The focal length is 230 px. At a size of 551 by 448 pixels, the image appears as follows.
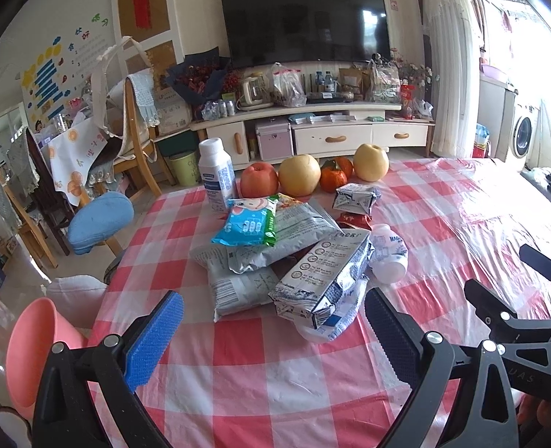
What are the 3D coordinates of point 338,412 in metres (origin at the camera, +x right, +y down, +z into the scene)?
(0.057, 0.170, 0.144)

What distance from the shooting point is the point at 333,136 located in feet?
4.534

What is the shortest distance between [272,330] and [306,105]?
137.1cm

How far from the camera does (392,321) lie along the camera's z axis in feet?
0.258

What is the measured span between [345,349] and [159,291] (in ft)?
0.838

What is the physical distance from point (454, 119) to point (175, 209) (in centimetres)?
189.9

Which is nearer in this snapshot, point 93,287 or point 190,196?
point 93,287

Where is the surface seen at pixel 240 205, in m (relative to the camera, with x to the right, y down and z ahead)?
(-0.047, -0.024, 0.294)

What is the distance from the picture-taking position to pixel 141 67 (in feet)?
3.767

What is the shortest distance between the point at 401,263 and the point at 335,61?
66.03 inches

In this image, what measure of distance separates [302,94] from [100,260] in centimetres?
162.0

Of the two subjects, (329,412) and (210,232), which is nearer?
(329,412)

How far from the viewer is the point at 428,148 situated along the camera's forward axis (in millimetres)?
1481

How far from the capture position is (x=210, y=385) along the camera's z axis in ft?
0.582

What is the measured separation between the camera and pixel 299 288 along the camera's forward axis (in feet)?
0.676

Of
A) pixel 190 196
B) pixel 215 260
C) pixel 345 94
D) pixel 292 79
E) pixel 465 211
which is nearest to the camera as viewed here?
pixel 215 260

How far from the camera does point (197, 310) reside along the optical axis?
0.254m

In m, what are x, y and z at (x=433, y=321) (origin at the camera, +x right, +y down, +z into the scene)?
(0.183, 0.112, 0.194)

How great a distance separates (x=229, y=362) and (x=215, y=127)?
136.7 centimetres

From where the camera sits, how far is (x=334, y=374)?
17.6cm

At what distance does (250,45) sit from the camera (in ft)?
3.855

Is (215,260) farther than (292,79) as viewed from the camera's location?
No

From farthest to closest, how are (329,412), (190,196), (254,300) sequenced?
1. (190,196)
2. (254,300)
3. (329,412)
